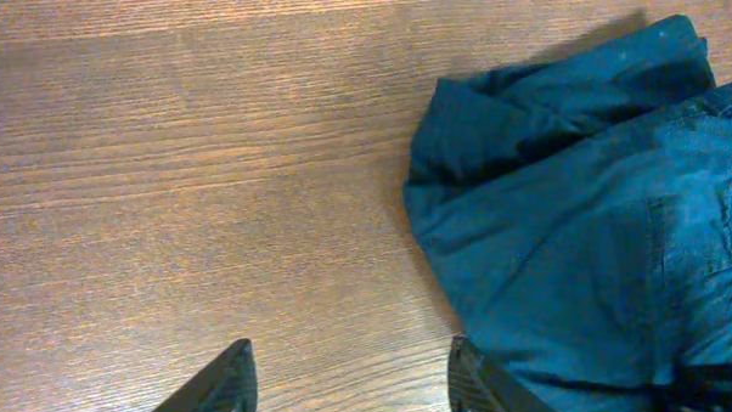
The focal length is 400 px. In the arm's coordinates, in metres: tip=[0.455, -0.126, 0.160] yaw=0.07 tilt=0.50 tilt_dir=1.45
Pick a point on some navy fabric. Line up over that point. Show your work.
Navy fabric: pixel (574, 196)
Going straight down, the gripper lands at: (327, 279)
Offset right in the image ~ 0.163 m
Offset up in the image ~ 0.057 m
Image right, in the arm's axes = (cos(yaw), sin(yaw)) = (cos(0.07), sin(0.07)) = (0.998, 0.070)
Image up, in the arm's axes = (-sin(yaw), cos(yaw)) = (-0.070, 0.998)
Move = offset right * image right + offset up * image up = 0.163 * (0.998, 0.070) + 0.057 * (-0.070, 0.998) = (0.159, 0.068) m
Goal = tip + move = (0.455, -0.126) + (0.159, 0.068) = (0.614, -0.058) m
Distance to move = sqrt(0.159**2 + 0.068**2) = 0.173 m
Lined up before moving (within 0.02 m)? 0.173 >= 0.02, so no
